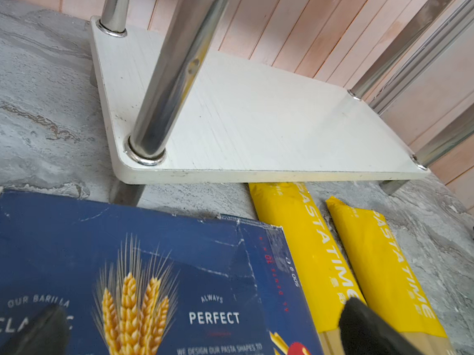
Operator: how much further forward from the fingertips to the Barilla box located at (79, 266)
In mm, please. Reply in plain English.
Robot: The remaining forward travel before the fingers are even with the Barilla box located at (79, 266) is 29 mm.
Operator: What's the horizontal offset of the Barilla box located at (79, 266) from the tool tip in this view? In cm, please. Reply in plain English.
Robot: The left/right displacement of the Barilla box located at (79, 266) relative to the tool tip is 5.7 cm left.
